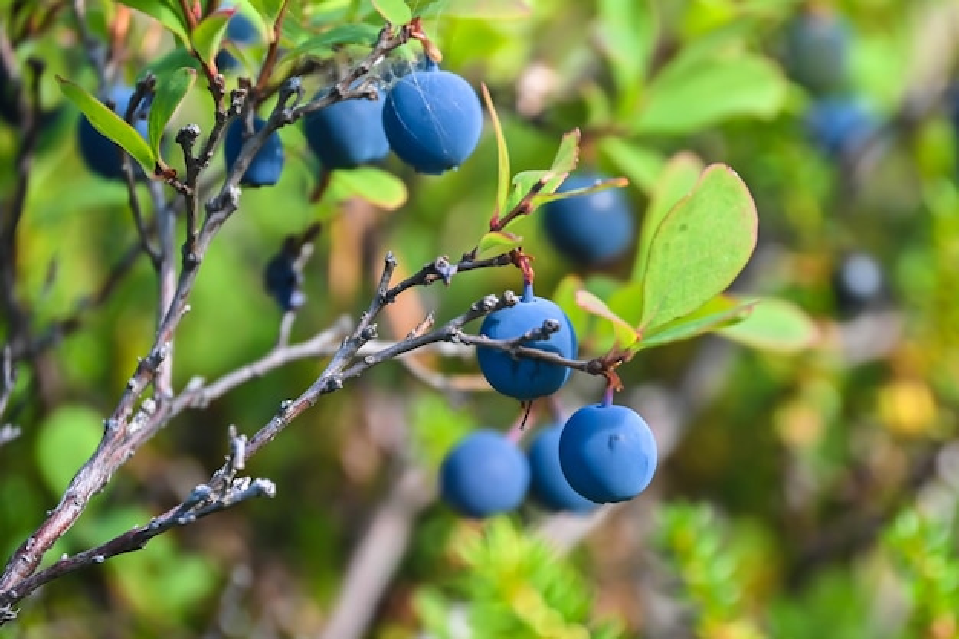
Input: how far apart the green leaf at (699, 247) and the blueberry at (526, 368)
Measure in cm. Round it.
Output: 2 cm
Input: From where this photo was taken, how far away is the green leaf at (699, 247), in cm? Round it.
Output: 15 cm
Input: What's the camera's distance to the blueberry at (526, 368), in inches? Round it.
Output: 6 in
